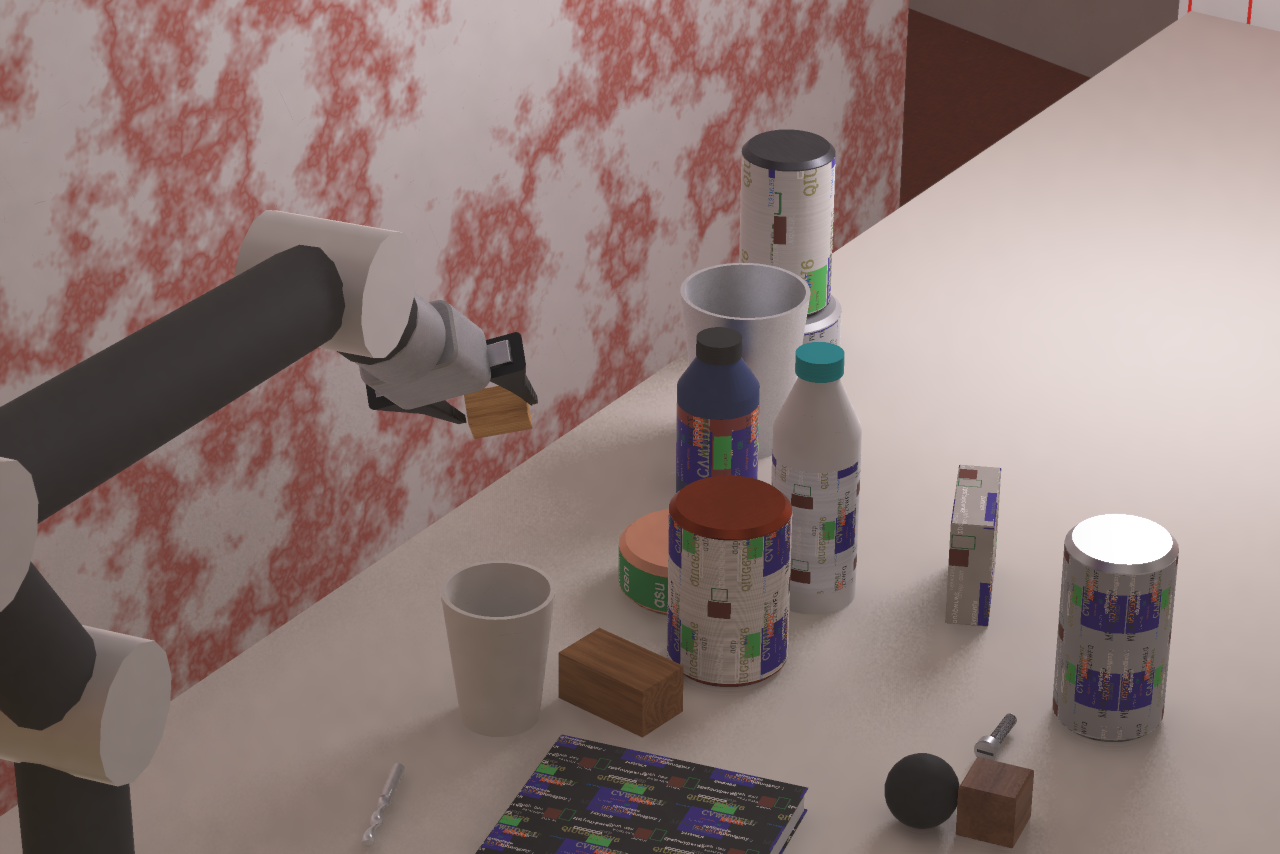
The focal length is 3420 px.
Is the bottle @ (x=717, y=411) more distant from the camera than 100 cm?

yes

how far is the block @ (x=620, y=682) from the ball @ (x=922, y=790) in real life

~20 cm

Say the depth of the block @ (x=620, y=682).

~201 cm

